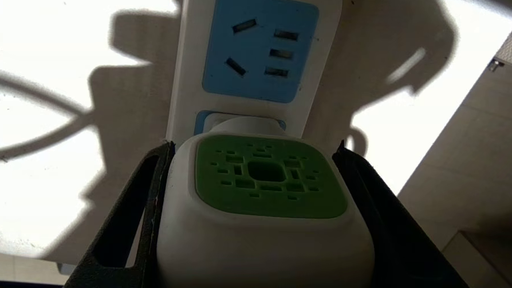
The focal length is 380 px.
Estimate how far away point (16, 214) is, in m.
0.202
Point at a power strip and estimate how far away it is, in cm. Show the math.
Location: (256, 45)
Edges: (179, 42), (325, 60)
Span in the image = √((325 − 179)² + (60 − 42)²) = 147 px
True span ≈ 4.6 cm
Depth = focal length × true span ÷ span in the image = 380 × 4.6 ÷ 147 = 11.9 cm
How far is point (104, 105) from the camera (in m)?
0.170
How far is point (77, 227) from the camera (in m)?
0.210
